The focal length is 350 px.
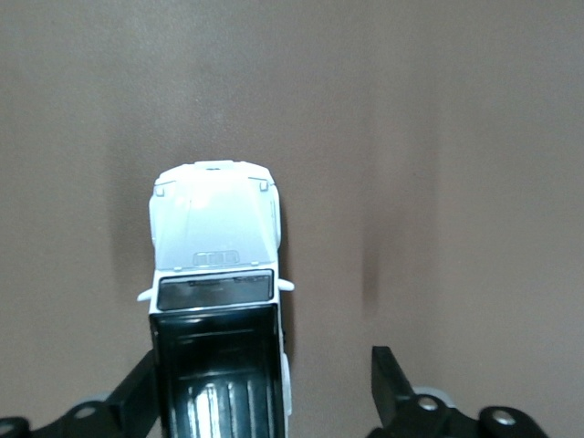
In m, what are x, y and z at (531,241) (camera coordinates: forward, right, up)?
(0.184, 0.124, -0.010)

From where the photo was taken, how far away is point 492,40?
0.170 metres

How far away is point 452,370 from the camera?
0.185m

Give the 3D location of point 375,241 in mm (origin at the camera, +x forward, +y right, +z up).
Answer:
(173, 39, -9)

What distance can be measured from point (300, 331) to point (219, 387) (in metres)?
0.059

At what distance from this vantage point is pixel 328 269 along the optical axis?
171 millimetres

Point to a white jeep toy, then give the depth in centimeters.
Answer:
(215, 274), 13.3 centimeters

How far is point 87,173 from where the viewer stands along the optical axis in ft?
0.503

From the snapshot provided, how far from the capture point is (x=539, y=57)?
174mm

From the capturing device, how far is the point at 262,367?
0.123 m

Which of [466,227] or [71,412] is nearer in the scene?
[71,412]

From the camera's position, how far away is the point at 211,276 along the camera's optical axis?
132mm

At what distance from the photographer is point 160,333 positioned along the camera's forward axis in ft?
0.387

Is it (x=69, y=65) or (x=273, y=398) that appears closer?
(x=273, y=398)

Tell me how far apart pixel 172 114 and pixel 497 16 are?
0.527 feet

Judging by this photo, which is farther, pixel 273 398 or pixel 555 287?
pixel 555 287

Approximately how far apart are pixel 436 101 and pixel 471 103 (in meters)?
0.018

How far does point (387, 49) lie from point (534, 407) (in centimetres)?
20.6
